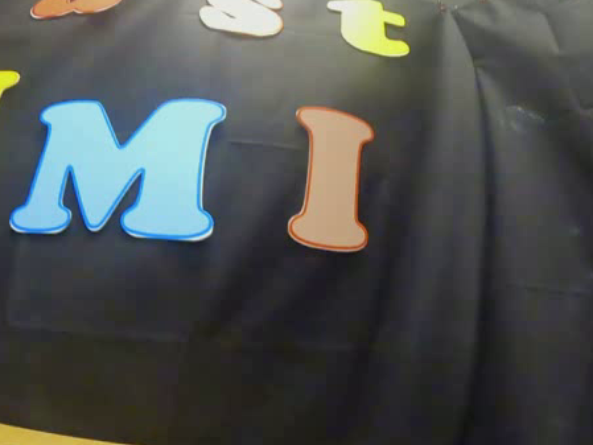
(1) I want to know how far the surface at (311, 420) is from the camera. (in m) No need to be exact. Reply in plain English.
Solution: The surface at (311, 420) sits about 0.62m away.
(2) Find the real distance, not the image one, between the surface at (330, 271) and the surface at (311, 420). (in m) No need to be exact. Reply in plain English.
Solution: Approximately 0.28m.
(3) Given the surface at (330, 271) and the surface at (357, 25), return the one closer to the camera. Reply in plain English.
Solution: It looks like the surface at (330, 271) is nearer.
